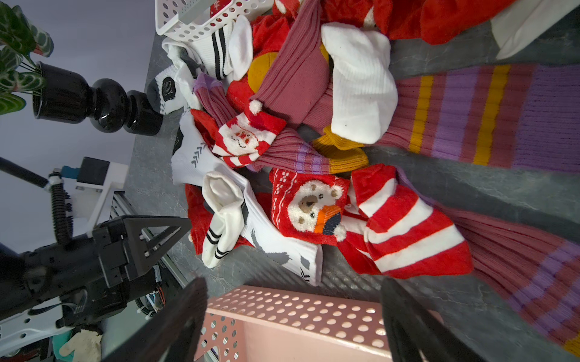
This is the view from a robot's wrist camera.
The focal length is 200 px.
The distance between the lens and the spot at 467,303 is 18.3cm.
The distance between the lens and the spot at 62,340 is 65.7cm.
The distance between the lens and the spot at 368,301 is 22.6cm.
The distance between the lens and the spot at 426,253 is 16.9cm.
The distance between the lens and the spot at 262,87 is 25.4cm.
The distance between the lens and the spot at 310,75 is 23.8cm.
